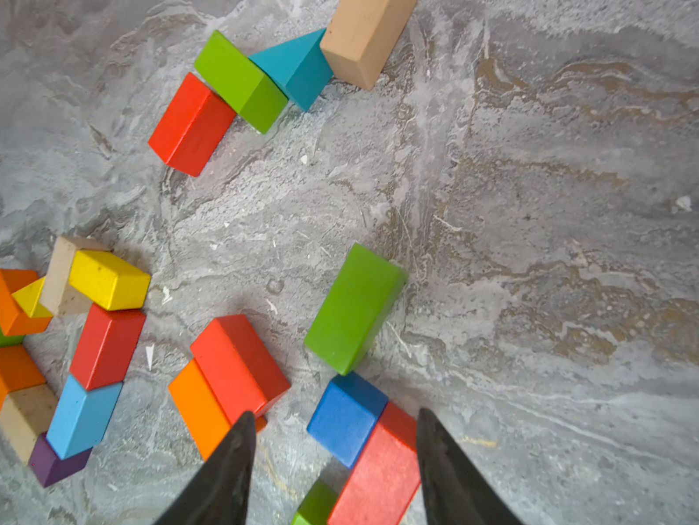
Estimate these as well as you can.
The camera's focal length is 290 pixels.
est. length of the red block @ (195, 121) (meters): 0.06
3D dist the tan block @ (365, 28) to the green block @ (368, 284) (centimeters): 13
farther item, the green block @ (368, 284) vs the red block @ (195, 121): red block
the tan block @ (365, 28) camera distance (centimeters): 16
